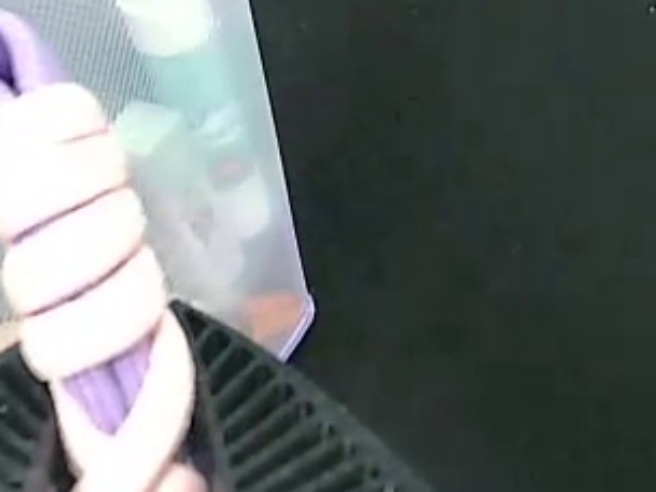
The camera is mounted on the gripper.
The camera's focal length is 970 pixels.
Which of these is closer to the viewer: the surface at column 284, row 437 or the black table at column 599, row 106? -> surface at column 284, row 437
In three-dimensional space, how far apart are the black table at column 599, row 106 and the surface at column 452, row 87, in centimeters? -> 5.3
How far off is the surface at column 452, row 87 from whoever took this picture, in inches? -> 13.5
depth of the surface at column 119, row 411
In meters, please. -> 0.106
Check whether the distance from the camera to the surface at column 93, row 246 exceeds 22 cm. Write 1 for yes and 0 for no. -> 0
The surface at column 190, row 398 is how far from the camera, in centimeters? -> 10.8
